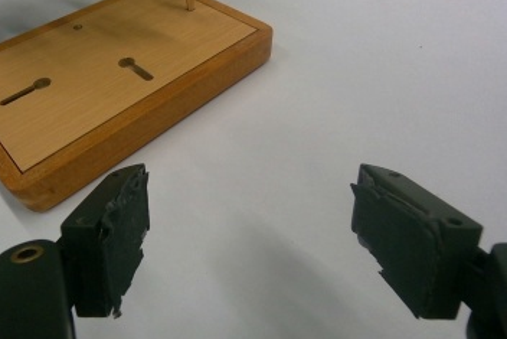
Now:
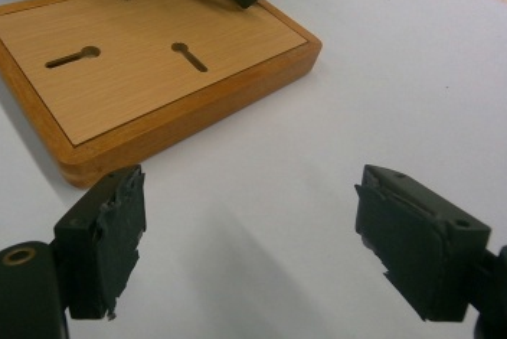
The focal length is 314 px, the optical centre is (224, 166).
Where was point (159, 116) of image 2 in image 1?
[103, 130]
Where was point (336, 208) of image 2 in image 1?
[300, 191]
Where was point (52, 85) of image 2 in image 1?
[5, 120]
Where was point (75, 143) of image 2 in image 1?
[23, 169]
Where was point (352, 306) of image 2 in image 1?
[320, 291]
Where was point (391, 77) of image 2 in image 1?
[358, 48]
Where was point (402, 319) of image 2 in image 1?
[379, 298]
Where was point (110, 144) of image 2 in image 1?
[55, 165]
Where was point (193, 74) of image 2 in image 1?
[139, 84]
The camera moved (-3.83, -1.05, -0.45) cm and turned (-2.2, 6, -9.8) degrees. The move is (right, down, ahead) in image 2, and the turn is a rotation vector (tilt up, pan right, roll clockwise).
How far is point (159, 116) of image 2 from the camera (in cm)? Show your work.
Match in image 1: (103, 130)
Lens distortion: small
Without the rotation = (103, 130) rotated by (2.2, -6, 9.8) degrees = (72, 92)
Parallax in x = 72 - 159 = -87 px
Pixels from centre = 72 - 224 = -152 px
Depth = (focal length * move right - pixels from centre * move ahead) / parallax = (314 * (-3.83) - (-152) * (-0.45)) / (-87) = (-1202.62 - 68.4) / (-87) = -1271.02 / (-87) = 14.6 cm
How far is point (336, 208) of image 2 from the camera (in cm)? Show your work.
Match in image 1: (300, 191)
Lens distortion: small
Without the rotation = (300, 191) rotated by (2.2, -6, 9.8) degrees = (262, 188)
Parallax in x = 262 - 336 = -74 px
Pixels from centre = 262 - 224 = 38 px
Depth = (focal length * move right - pixels from centre * move ahead) / parallax = (314 * (-3.83) - 38 * (-0.45)) / (-74) = (-1202.62 - (-17.1)) / (-74) = -1185.52 / (-74) = 16.0 cm
